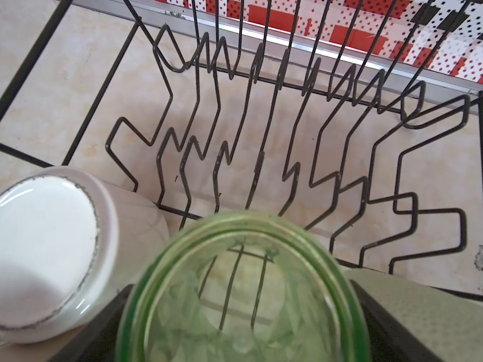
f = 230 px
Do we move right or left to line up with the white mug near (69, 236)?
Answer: Left, that's it.
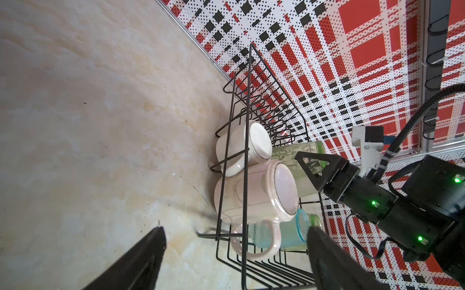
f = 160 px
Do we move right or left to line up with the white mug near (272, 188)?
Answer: Right, that's it.
